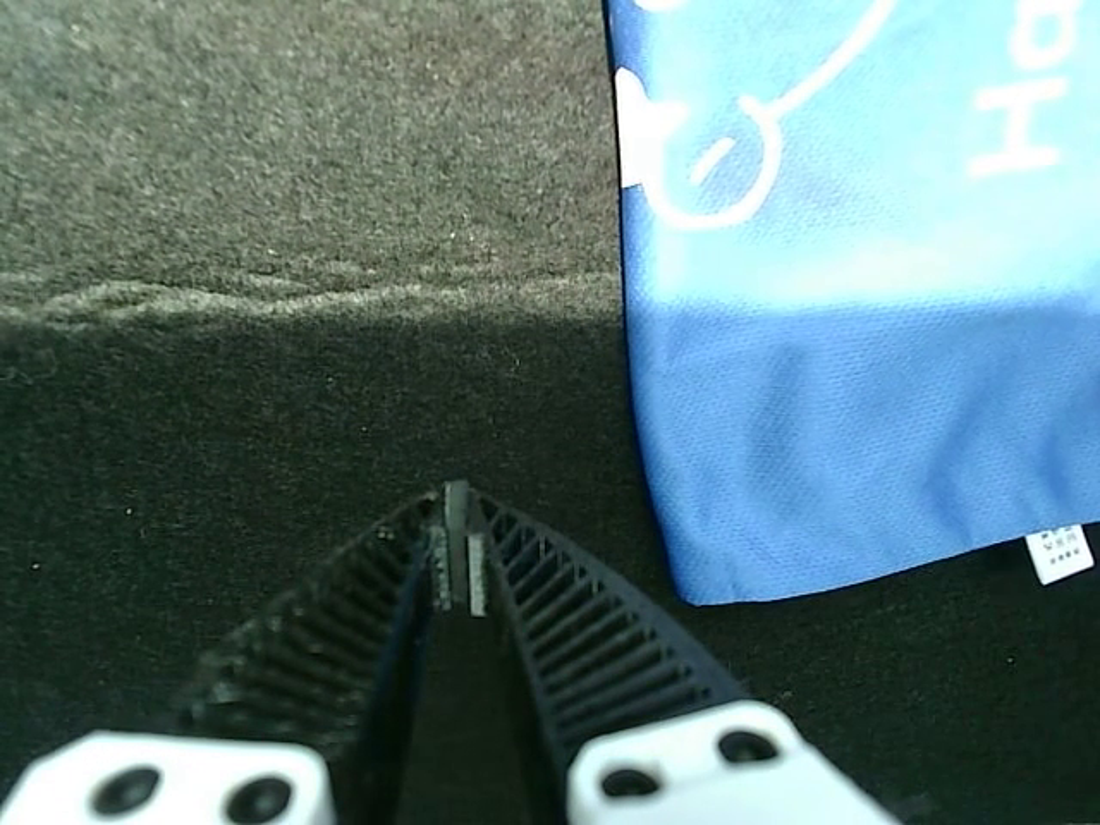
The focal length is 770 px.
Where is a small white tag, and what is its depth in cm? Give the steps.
Location: (1064, 550)
Edges: (1033, 561), (1087, 542)
Apparent size = sqrt((1087 - 1033)^2 + (561 - 542)^2) = 57 px
Actual size ≈ 1.6 cm
Distance = focal length * actual size / apparent size = 770 * 1.6 / 57 = 21.6 cm
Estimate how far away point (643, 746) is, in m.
0.078
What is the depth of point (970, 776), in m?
0.236
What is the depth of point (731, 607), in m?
0.215
